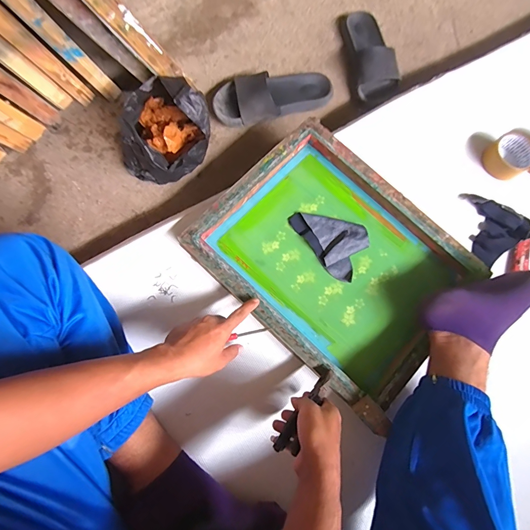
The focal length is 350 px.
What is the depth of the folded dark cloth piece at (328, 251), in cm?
66.2
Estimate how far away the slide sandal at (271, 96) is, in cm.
80.7
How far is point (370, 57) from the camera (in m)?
0.811
